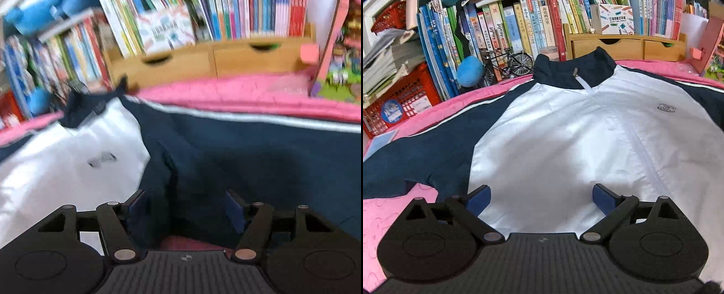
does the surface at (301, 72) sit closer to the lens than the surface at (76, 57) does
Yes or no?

Yes.

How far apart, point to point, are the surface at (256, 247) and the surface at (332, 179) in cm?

15.5 cm.

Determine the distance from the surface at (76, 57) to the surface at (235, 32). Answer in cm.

40.5 cm.

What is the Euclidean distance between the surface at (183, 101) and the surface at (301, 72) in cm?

25.6 cm.

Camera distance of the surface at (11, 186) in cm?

24.5 cm.

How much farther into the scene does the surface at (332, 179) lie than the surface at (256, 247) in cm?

9.8 cm.

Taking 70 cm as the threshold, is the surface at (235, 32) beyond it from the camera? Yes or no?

No.

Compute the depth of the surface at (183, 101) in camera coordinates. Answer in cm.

35.4 cm.

